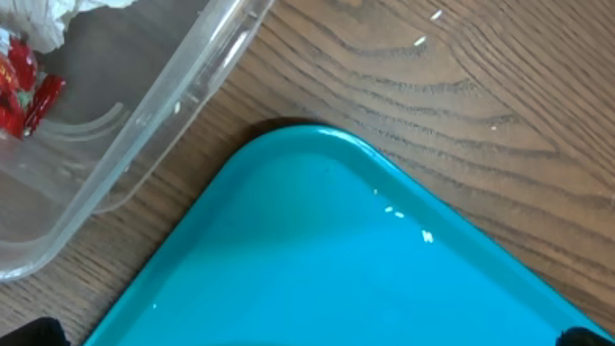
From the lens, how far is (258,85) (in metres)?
0.240

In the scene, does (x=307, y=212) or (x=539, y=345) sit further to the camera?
(x=539, y=345)

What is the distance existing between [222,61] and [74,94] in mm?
68

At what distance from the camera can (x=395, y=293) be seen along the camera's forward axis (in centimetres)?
26.6

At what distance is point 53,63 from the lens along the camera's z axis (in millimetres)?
224

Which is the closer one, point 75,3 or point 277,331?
point 75,3

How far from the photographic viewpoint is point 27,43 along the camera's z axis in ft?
0.646

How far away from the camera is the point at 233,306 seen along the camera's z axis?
0.840ft

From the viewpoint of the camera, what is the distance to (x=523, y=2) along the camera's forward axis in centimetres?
25.0

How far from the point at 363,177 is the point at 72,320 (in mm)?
158

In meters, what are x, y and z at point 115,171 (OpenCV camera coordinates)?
(-0.052, -0.001, 0.138)

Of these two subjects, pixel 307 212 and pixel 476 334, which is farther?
pixel 476 334

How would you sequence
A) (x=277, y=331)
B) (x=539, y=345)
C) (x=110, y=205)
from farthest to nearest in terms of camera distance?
(x=539, y=345)
(x=277, y=331)
(x=110, y=205)

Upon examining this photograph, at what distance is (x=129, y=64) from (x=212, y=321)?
0.427 feet

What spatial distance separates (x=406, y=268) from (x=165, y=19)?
0.554 ft

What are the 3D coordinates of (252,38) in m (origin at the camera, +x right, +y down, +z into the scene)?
(-0.026, -0.063, 0.236)

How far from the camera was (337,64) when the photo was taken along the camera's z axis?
0.243 meters

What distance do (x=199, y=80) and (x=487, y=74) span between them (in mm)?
142

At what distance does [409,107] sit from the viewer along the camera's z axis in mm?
251

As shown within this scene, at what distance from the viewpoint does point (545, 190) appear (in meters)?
0.269

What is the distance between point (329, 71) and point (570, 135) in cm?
13.3

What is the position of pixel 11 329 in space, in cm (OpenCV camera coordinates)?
(-14.3, 7.6, 24.6)

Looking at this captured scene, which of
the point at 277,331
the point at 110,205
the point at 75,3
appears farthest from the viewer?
the point at 277,331
